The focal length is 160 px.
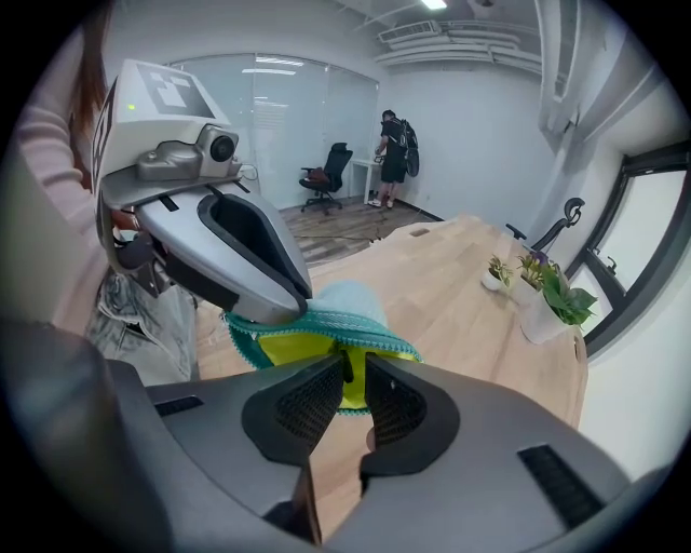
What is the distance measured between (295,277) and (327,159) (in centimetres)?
303.9

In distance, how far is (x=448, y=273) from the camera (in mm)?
400

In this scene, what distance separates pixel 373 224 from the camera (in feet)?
7.837

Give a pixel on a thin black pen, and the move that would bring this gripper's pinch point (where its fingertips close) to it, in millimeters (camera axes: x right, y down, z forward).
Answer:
(347, 365), offset (2, 13, 3)

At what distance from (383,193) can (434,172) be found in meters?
1.000

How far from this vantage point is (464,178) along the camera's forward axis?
78.86 inches

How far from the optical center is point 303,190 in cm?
260.8

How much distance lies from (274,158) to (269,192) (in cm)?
54.5

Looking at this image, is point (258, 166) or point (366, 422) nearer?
point (366, 422)

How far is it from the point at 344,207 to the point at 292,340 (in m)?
2.983

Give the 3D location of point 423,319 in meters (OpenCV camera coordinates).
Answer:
(0.133, 0.084, 0.287)

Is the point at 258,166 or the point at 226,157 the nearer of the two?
the point at 226,157

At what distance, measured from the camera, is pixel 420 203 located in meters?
2.839

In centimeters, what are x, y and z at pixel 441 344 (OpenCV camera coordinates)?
(15.2, 12.0, 24.9)

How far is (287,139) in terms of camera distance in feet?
6.437

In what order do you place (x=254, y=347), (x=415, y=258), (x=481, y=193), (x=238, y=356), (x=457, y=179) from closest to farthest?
(x=254, y=347) < (x=238, y=356) < (x=415, y=258) < (x=481, y=193) < (x=457, y=179)

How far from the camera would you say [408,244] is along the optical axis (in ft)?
1.623

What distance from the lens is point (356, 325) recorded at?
0.081 m
